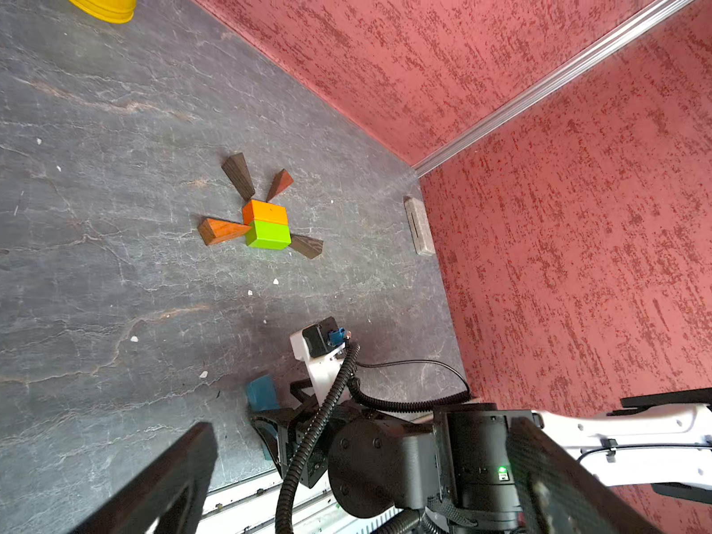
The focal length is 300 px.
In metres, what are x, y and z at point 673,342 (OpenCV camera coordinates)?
(0.660, 0.146, 0.607)

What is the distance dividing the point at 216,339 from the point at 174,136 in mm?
271

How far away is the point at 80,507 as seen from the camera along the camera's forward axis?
0.253 meters

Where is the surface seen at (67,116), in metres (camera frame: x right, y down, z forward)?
(-0.318, -0.156, 0.336)

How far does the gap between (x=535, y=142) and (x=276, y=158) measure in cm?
73.9

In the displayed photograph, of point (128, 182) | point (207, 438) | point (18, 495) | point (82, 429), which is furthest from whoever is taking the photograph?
point (128, 182)

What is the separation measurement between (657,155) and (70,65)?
1.068m

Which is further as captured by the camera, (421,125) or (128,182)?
(421,125)

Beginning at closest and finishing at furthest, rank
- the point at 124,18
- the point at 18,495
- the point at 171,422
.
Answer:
the point at 18,495
the point at 171,422
the point at 124,18

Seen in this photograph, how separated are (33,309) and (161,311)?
0.099 metres

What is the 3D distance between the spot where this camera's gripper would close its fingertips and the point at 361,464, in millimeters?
146

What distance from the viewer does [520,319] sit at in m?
0.806

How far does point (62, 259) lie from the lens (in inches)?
11.60

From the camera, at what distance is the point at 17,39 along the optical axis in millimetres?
326

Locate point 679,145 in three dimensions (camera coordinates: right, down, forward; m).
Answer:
(0.715, -0.251, 0.644)

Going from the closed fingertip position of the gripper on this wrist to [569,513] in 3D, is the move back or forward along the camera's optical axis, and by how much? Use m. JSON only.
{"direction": "back", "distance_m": 0.027}

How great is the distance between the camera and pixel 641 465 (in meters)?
0.255

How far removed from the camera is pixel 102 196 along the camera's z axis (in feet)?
1.103

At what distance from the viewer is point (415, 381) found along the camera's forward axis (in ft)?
2.144

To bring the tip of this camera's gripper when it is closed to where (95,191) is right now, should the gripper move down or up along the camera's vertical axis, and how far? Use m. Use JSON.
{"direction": "up", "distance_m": 0.127}

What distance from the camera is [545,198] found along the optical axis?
81.0cm

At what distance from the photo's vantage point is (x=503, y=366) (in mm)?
816

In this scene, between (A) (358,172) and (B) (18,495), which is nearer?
(B) (18,495)

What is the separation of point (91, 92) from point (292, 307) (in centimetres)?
35.1

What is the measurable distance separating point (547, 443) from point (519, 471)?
0.052 feet

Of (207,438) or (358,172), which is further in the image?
(358,172)

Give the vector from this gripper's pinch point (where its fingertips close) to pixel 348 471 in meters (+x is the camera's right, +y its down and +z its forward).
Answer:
(-0.008, 0.089, 0.123)
